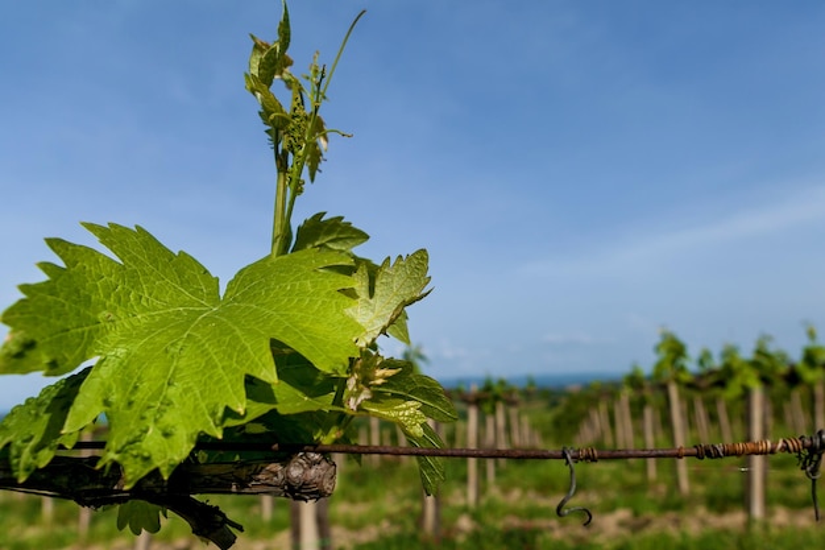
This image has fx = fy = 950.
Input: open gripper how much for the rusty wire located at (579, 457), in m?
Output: 0.003 metres.
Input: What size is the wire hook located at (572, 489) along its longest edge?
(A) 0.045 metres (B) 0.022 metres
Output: (A) 0.045 metres
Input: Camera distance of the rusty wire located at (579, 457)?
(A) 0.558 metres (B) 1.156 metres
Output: (A) 0.558 metres
